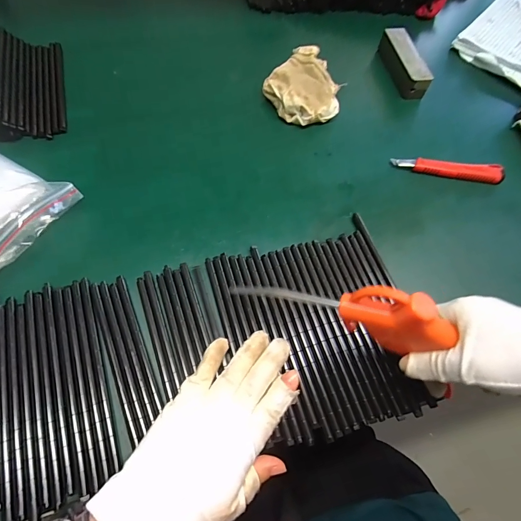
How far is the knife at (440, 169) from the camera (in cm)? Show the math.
Edges: (389, 163), (505, 173)
True size across the view ≈ 14.1 cm
Size in the image = √((505 - 389)² + (173 - 163)²) = 116 px
Focal length ≈ 330 px
Distance = focal length × true size / size in the image = 330 × 14.1 / 116 = 40.1 cm
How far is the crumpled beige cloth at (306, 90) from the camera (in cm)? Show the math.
Edges: (293, 49), (332, 118)
True size across the view ≈ 10.6 cm
Size in the image = √((332 - 293)² + (118 - 49)²) = 79 px
Distance = focal length × true size / size in the image = 330 × 10.6 / 79 = 44.3 cm
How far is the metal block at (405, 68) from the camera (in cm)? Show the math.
Edges: (385, 28), (423, 96)
True size across the view ≈ 11.1 cm
Size in the image = √((423 - 385)² + (96 - 28)²) = 78 px
Distance = focal length × true size / size in the image = 330 × 11.1 / 78 = 47.0 cm
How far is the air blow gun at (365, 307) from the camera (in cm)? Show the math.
Edges: (230, 293), (458, 334)
True size across the view ≈ 17.8 cm
Size in the image = √((458 - 230)² + (334 - 293)²) = 232 px
Distance = focal length × true size / size in the image = 330 × 17.8 / 232 = 25.3 cm
